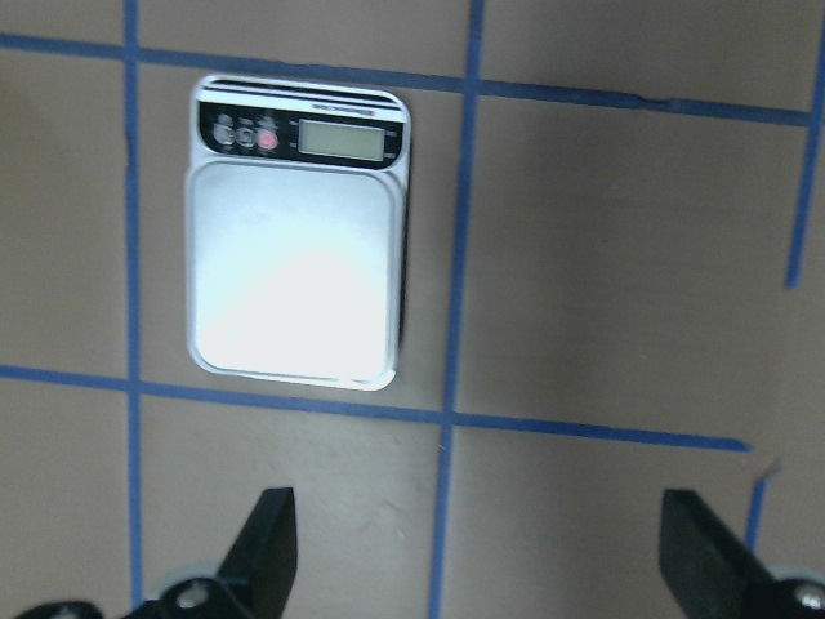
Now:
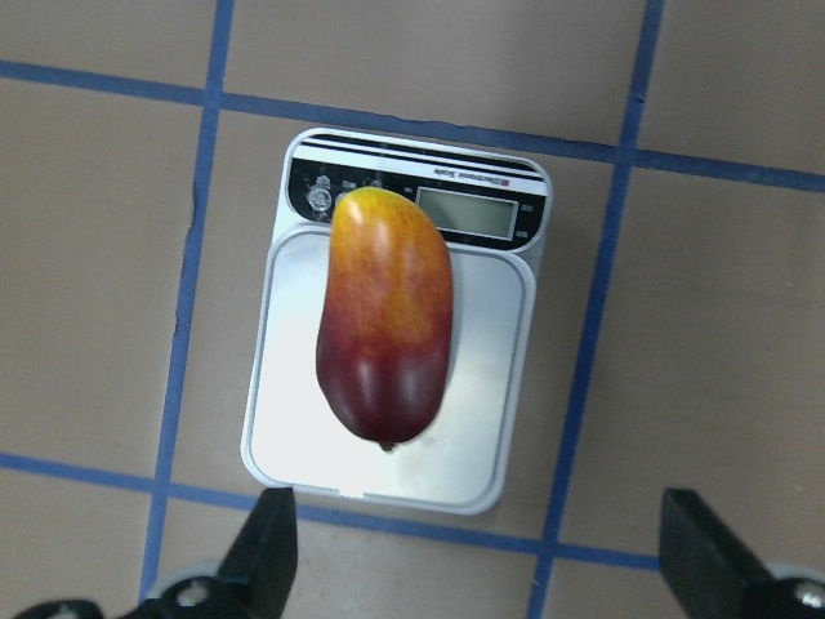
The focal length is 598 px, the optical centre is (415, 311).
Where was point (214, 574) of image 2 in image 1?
on the gripper
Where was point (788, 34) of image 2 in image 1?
out of view
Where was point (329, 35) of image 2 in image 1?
out of view
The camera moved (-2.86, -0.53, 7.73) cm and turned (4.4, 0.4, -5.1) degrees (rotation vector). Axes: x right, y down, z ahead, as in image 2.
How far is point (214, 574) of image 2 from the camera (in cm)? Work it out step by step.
In image 1: it moves with the camera, so can't triangulate
Depth by eye ≈ 11.4 cm
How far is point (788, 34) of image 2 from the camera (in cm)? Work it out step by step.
In image 1: out of view, so can't triangulate
Depth by eye ≈ 34.3 cm
